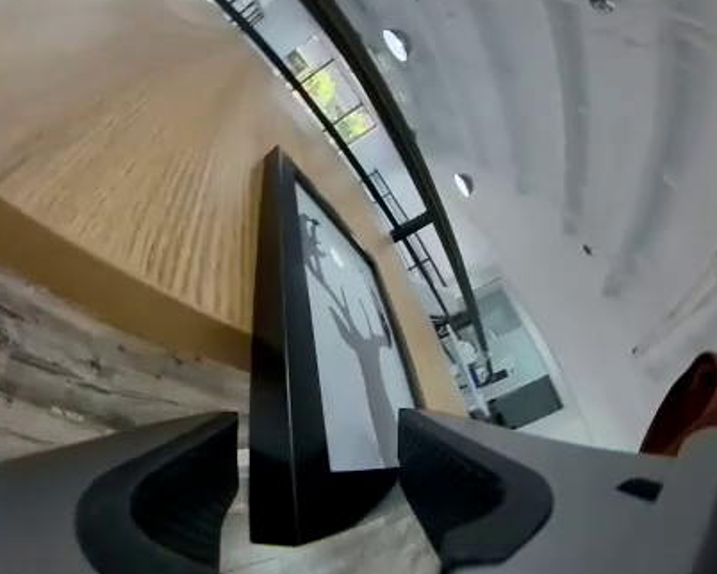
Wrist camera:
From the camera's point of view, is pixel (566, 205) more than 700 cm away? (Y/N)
N

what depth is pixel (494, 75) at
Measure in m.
Close to 3.514 m.

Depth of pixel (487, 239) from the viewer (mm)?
Maybe 6190 mm.

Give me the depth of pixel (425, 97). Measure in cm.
Pixel (425, 97) sits about 556.9 cm away.

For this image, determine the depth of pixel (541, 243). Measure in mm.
Roughly 5108 mm from the viewpoint.

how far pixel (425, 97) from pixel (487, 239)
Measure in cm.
Looks like 363.2 cm.

